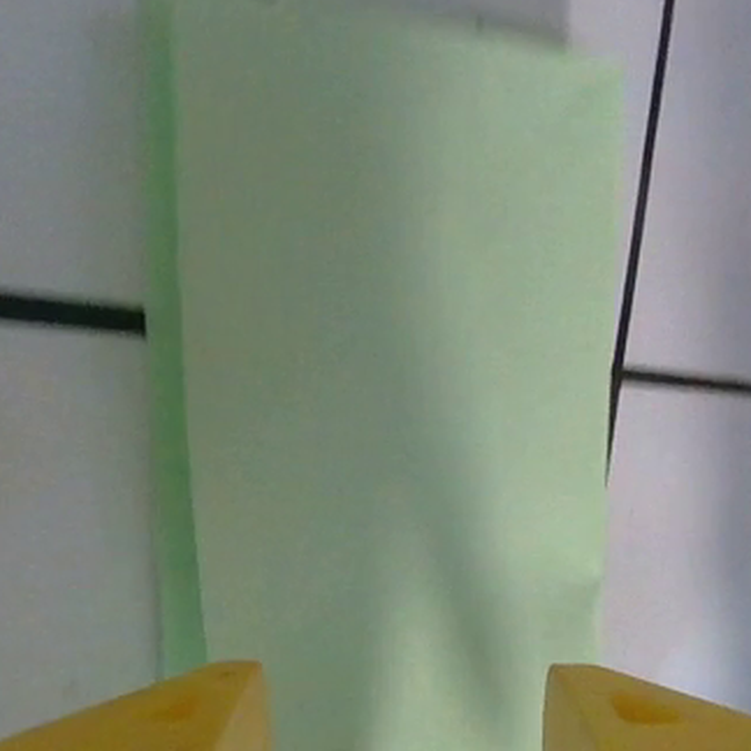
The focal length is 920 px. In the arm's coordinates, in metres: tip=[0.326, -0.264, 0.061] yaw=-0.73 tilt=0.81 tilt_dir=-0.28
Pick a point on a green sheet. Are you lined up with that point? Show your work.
Green sheet: pixel (395, 181)
Where the gripper would land, going straight down: (159, 580)
Gap right in the image ~ 0.043 m
Gap up in the image ~ 0.056 m
Image right, in the arm's axes = (cos(yaw), sin(yaw)) = (cos(-0.73), sin(-0.73)) = (0.745, -0.667)
Image up, in the arm's axes = (-sin(yaw), cos(yaw)) = (0.667, 0.745)
Move = gap right * image right + gap up * image up = 0.043 * (0.745, -0.667) + 0.056 * (0.667, 0.745) = (0.069, 0.013) m
Goal = tip + move = (0.326, -0.264) + (0.069, 0.013) = (0.395, -0.251) m
Distance to move = sqrt(0.069**2 + 0.013**2) = 0.070 m
Lined up (within 0.02 m)? 0.070 >= 0.02, so no
